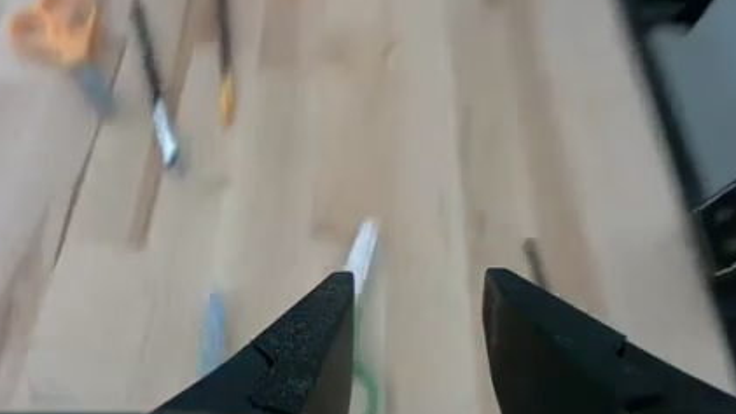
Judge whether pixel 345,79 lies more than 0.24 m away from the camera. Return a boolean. true
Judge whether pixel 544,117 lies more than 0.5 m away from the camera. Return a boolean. false
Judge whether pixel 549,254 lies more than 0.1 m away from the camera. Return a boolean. true
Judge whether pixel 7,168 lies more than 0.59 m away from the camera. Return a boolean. false
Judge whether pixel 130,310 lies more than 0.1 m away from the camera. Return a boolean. true
